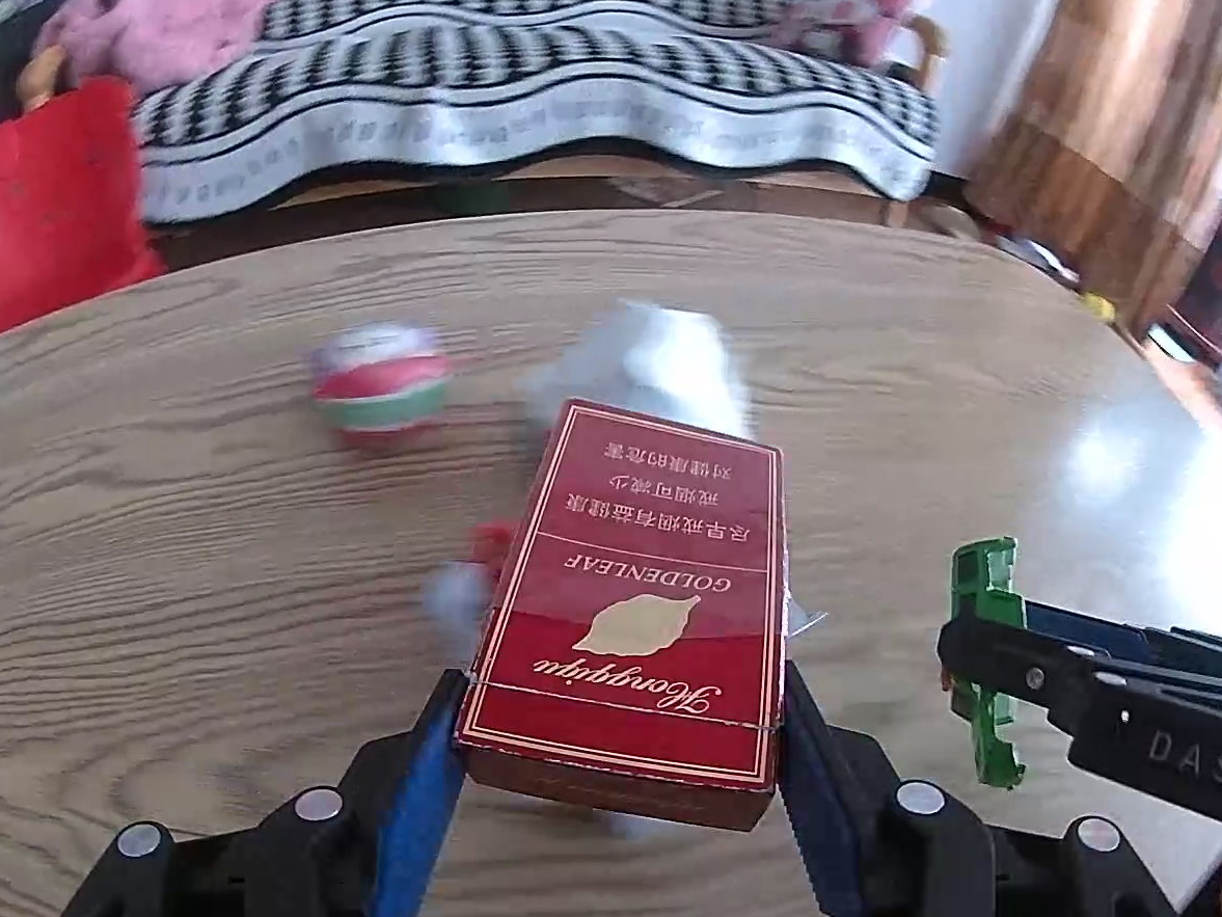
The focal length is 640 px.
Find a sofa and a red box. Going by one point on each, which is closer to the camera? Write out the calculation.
Sofa: pixel (527, 76), depth ≈ 76.9 cm
Red box: pixel (631, 595), depth ≈ 11.8 cm
Compare the depths: 11.8 < 76.9
Closer to the camera: red box
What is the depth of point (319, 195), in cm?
79.7
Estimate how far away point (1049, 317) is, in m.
0.442
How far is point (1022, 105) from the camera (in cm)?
149.5
